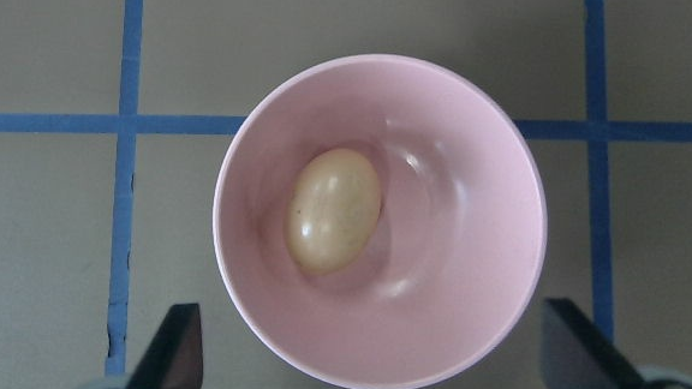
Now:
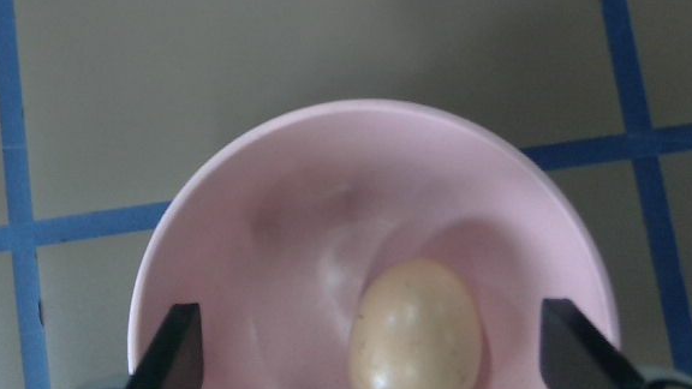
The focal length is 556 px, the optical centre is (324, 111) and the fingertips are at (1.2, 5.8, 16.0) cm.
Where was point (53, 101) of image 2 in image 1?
[165, 29]
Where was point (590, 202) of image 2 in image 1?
[551, 167]
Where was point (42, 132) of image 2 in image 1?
[153, 51]
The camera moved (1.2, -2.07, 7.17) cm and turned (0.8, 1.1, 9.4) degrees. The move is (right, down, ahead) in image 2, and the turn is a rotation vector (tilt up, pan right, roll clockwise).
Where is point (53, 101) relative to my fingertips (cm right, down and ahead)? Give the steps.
In image 1: (165, 29)
Lens distortion: small
Corrected for the turn = (165, 29) rotated by (-0.8, -1.1, -9.4) degrees = (143, 64)
Parallax in x = 143 − 53 = 90 px
Pixels from centre = 143 − 324 = -181 px
Depth = (focal length × move right − pixels from centre × move ahead) / parallax = (556 × 1.2 − (-181) × 7.17) / 90 = (667.2 − (-1297.77)) / 90 = 1964.97 / 90 = 21.8 cm
Right of the camera = (x − centre x) × depth / focal length = (53 − 324) × 21.8 / 556 = -10.6 cm
Down from the camera = (y − centre y) × depth / focal length = (101 − 111) × 21.8 / 556 = -0.4 cm
From the fingertips = (right, down, depth) − fingertips = (-10.6, -0.4, 21.8) − (1.2, 5.8, 16.0) = (-11.8, -6.2, 5.8) cm
Between the fingers? no
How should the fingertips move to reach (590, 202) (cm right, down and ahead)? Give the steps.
In image 1: (551, 167)
Lens distortion: small
Corrected for the turn = (551, 167) rotated by (-0.8, -1.1, -9.4) degrees = (546, 138)
Parallax in y = 138 − 202 = -64 px
Pixels from centre = 138 − 111 = 27 px
Depth = (focal length × move down − pixels from centre × move ahead) / parallax = (556 × (-2.07) − 27 × 7.17) / (-64) = (-1150.92 − 193.59) / (-64) = -1344.51 / (-64) = 21.0 cm
Right of the camera = (x − centre x) × depth / focal length = (590 − 324) × 21.0 / 556 = 10.0 cm
Down from the camera = (y − centre y) × depth / focal length = (202 − 111) × 21.0 / 556 = 3.4 cm
From the fingertips = (right, down, depth) − fingertips = (10.0, 3.4, 21.0) − (1.2, 5.8, 16.0) = (8.8, -2.4, 5.0) cm
Between the fingers? no
